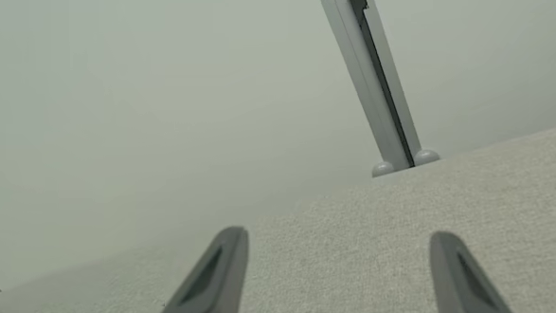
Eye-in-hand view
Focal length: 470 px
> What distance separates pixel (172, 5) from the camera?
~71.2 cm.
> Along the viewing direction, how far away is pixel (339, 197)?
~43.1 cm.
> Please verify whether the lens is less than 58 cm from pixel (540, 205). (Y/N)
Y.
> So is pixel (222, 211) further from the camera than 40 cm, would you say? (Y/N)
Y.
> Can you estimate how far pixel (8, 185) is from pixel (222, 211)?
~43.3 cm.
